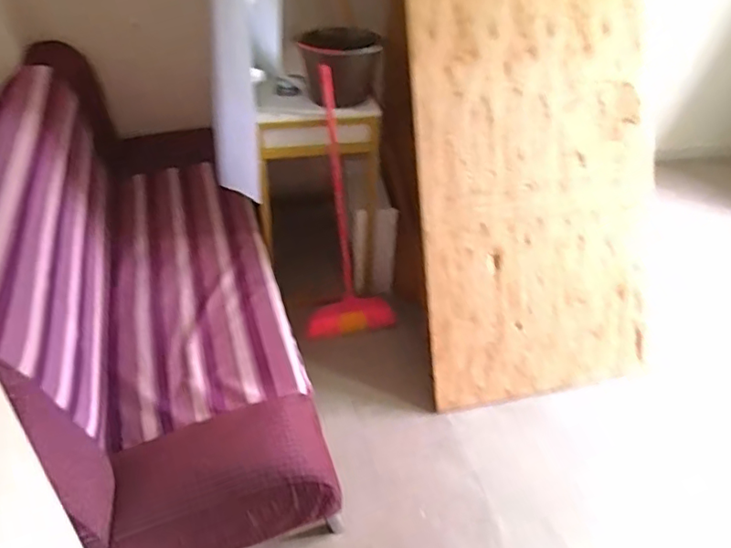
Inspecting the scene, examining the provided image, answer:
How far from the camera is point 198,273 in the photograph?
5.802ft

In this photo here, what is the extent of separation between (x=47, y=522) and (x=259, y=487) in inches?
16.51

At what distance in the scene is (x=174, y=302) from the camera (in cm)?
168.8

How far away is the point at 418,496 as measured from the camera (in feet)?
5.327

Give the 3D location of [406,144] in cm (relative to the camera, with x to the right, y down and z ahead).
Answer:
(13.5, -43.5, 188.6)

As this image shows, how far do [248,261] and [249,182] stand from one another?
26.0 cm

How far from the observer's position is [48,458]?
3.400 feet

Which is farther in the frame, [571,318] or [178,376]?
[571,318]

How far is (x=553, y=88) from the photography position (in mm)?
1792

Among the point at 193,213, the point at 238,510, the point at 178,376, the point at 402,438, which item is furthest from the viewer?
the point at 193,213

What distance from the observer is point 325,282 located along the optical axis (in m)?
2.050

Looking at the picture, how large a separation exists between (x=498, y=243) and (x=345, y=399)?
0.711 metres

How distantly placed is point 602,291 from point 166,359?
1460 millimetres

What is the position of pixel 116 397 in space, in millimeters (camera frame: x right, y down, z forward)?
(-679, 337, 1497)

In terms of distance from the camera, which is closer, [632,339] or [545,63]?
[545,63]

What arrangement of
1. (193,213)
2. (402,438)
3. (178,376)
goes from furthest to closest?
(193,213) → (402,438) → (178,376)

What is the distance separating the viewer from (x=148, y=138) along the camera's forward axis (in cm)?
239.6

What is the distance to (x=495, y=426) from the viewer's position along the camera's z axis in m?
1.827

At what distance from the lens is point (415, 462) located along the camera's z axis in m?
1.693

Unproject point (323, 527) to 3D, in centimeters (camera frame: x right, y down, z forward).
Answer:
(-11.5, 69.2, 152.3)

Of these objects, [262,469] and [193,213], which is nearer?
[262,469]

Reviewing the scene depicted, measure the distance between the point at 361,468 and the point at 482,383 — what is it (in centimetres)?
47.5

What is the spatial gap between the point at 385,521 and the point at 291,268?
911 millimetres
